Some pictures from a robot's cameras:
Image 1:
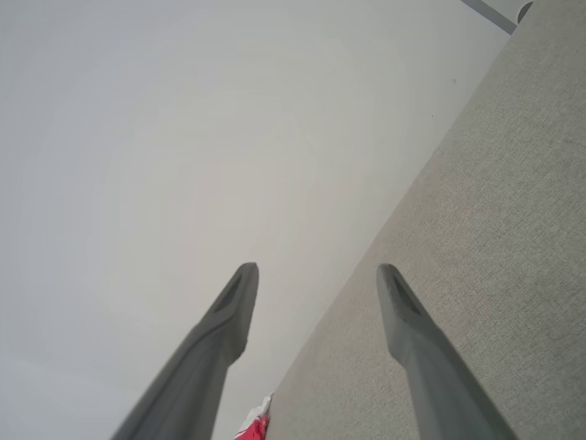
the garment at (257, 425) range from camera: 59 cm
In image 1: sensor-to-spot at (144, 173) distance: 58 cm
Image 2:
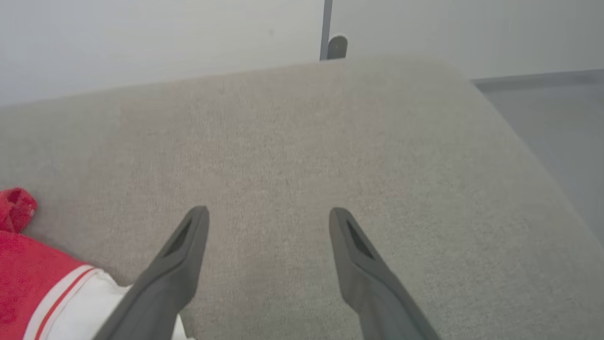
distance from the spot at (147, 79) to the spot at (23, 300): 49 cm
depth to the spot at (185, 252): 9 cm
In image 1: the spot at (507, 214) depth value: 21 cm
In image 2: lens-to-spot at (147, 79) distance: 58 cm
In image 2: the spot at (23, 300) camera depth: 19 cm
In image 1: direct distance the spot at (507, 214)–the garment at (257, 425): 60 cm
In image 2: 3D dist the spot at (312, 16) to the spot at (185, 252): 57 cm
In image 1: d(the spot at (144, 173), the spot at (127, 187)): 5 cm
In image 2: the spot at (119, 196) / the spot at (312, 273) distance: 19 cm
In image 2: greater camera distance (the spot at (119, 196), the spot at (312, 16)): the spot at (312, 16)
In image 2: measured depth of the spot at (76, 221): 26 cm
